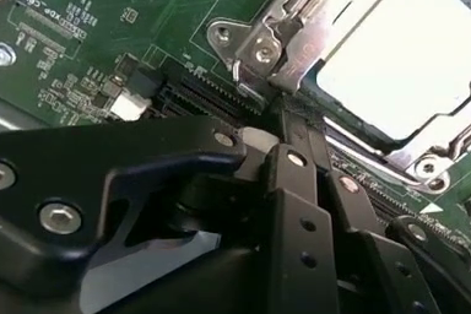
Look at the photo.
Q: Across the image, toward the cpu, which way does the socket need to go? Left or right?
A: Right
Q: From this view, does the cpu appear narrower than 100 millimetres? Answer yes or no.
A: Yes
